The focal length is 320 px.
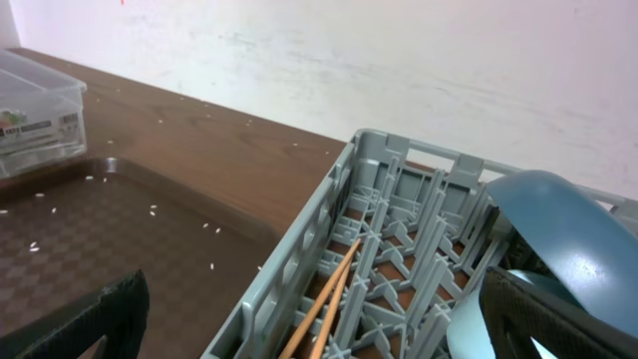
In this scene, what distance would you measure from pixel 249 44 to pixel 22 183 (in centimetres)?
42.5

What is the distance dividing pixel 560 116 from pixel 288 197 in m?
0.442

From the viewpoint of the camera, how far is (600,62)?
1.509 ft

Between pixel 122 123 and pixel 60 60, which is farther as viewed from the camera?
pixel 60 60

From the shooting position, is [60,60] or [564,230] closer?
[564,230]

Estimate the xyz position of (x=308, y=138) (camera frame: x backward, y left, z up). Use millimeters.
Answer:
(-631, 14, 77)

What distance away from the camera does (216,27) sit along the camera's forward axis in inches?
24.97

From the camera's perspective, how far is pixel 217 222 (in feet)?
1.214

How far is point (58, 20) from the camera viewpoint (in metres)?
0.762

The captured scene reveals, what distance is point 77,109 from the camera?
0.412 meters

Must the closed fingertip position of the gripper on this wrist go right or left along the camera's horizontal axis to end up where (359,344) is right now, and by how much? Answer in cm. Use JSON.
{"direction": "right", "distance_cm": 3.4}

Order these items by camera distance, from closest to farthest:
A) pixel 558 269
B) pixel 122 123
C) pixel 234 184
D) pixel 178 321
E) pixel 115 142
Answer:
pixel 558 269 → pixel 178 321 → pixel 234 184 → pixel 115 142 → pixel 122 123

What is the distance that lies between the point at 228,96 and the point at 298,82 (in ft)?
0.544

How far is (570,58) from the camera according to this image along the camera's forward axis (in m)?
0.469

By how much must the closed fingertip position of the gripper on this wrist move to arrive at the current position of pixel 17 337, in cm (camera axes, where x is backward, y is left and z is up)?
(3.5, 5.5, 0.5)

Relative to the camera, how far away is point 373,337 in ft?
0.849

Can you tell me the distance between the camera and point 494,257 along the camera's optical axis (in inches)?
11.19

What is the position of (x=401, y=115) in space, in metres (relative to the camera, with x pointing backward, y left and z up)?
(-0.583, -0.154, 0.113)

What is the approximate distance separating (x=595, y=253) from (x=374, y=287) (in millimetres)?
168

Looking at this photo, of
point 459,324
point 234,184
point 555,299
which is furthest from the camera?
point 234,184

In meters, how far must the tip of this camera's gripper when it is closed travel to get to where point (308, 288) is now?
0.216

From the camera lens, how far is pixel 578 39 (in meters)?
0.457

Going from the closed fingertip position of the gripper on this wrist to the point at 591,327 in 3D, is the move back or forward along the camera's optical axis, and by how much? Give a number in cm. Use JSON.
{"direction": "back", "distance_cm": 3.3}

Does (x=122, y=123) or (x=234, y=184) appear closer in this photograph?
(x=234, y=184)

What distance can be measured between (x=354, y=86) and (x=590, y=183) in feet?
1.395

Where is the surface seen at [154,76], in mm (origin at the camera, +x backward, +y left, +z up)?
(-733, 369, 231)

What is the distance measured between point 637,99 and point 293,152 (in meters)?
0.518
